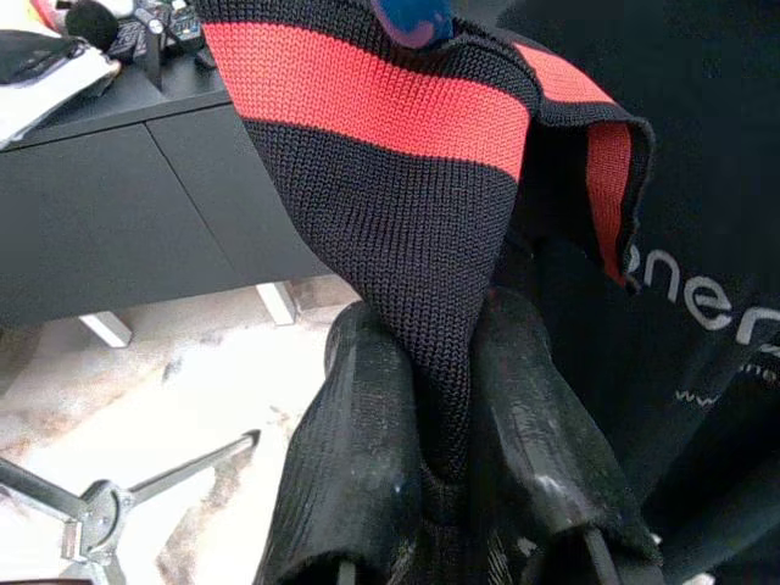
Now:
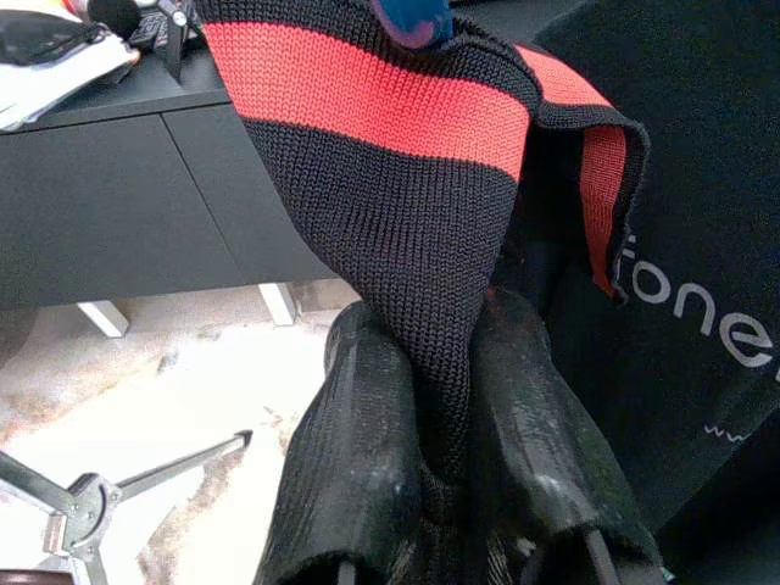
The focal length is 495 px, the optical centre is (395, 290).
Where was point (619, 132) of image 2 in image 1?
on the gripper
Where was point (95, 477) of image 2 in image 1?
[107, 483]
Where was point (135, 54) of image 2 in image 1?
[116, 65]
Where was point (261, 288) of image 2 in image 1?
[259, 289]
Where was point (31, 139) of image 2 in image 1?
[18, 157]
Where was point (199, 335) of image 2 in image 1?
[201, 340]
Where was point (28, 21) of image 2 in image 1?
[9, 40]
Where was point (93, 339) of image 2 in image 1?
[97, 350]
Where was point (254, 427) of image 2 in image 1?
[261, 426]
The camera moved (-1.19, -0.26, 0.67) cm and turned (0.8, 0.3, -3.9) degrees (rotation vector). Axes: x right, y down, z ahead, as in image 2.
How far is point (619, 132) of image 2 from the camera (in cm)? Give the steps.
Match in image 1: it moves with the camera, so can't triangulate
Depth ≈ 10.4 cm
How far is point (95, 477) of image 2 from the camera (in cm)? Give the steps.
Match in image 1: (107, 483)
Lens distortion: small
Without the rotation = (107, 483) rotated by (-0.8, -0.3, 3.9) degrees = (89, 471)
Shift in x = 89 - 95 = -6 px, too small to triangulate
Depth ≈ 50.5 cm
